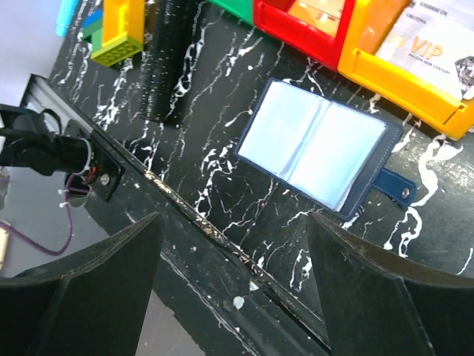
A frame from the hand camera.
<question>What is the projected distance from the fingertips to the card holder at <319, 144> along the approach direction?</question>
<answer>Around 14.3 cm</answer>
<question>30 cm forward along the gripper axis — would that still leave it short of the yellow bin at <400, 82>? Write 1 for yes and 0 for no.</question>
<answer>0</answer>
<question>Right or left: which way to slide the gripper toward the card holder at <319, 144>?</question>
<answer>Right</answer>
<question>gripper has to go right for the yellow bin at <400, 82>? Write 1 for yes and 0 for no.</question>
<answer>1</answer>
